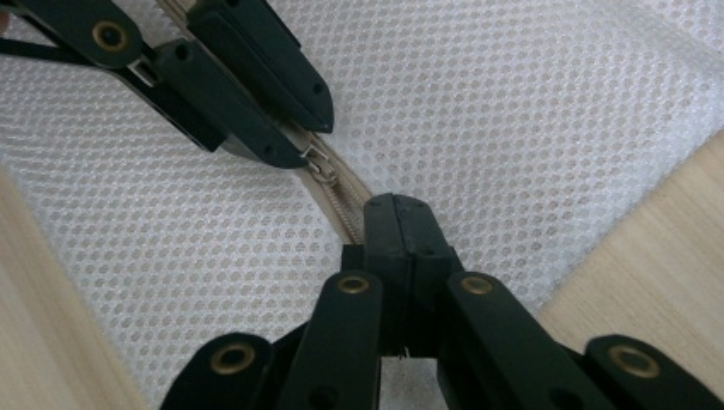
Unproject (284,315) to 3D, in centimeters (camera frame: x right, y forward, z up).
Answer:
(-2.3, 11.0, -3.2)

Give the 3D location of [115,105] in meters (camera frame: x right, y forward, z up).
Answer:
(-0.083, 0.125, 0.034)

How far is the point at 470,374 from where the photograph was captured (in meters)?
0.060

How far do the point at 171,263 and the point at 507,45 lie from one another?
130mm

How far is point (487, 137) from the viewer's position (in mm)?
116

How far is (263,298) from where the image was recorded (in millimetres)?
110

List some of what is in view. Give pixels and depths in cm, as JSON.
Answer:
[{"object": "beige zipper tape", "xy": [342, 205], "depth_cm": 11.4}]

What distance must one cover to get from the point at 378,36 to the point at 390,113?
0.028 m

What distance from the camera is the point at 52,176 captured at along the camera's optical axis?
121 millimetres

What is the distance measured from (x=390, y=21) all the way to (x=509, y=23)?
4.0 centimetres

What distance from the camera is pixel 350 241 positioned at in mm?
105

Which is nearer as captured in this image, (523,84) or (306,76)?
(306,76)

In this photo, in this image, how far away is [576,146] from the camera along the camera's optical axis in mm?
115

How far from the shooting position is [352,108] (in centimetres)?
12.1

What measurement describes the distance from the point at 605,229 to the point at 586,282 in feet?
0.055

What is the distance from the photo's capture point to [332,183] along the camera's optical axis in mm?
116
